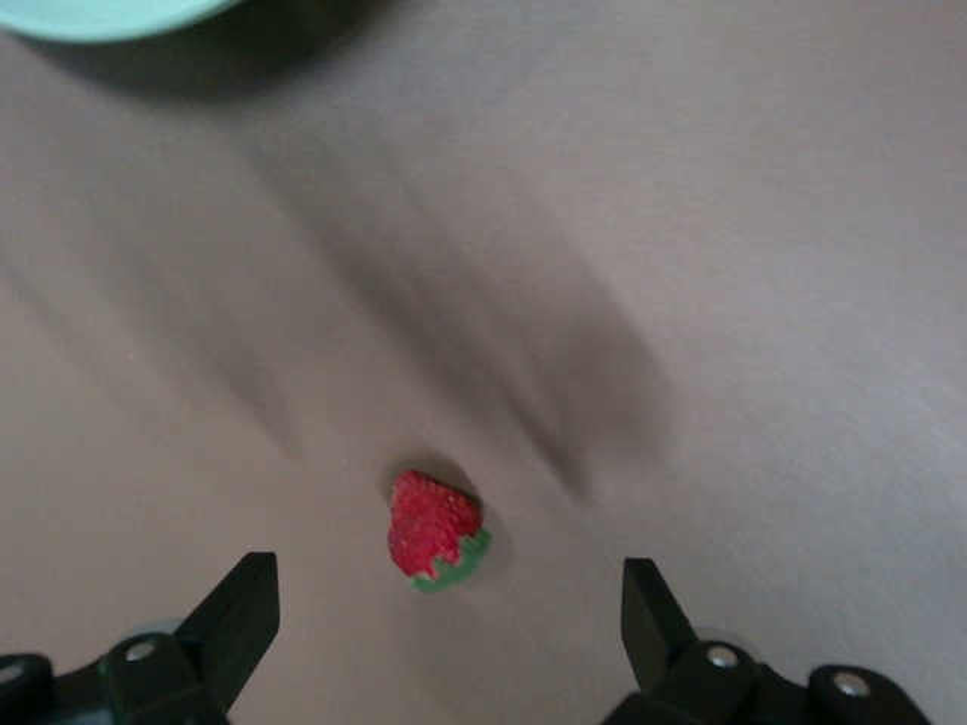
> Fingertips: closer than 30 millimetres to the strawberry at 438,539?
Yep.
